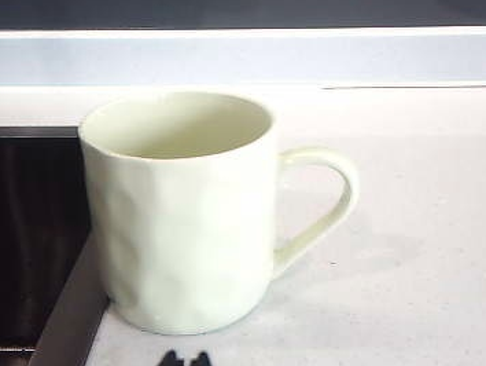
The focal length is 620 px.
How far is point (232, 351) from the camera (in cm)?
27.1
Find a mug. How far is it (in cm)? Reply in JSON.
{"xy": [183, 165], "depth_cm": 24.1}
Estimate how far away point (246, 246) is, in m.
0.268
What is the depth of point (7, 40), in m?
0.599
